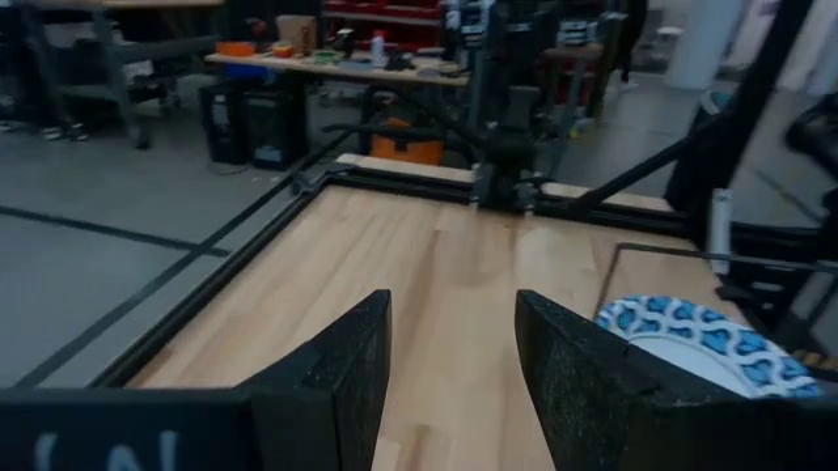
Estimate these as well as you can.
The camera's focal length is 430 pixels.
Tell me whether the plate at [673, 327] is left or right of the end effector. Use a full sentence.
=> Measured against the claw, the plate lies right.
How far must the jaws travel forward to reach the level of the plate (cm)? Use a full sentence.
=> For the fingertips to be even with the plate, the arm must advance 26.6 centimetres.
In the end effector frame, what up/down move lines me up with the plate (cm)? Use a full sentence.
=> In the gripper's frame, the plate sits relative to its pointing line, up or down, at 16.8 centimetres down.
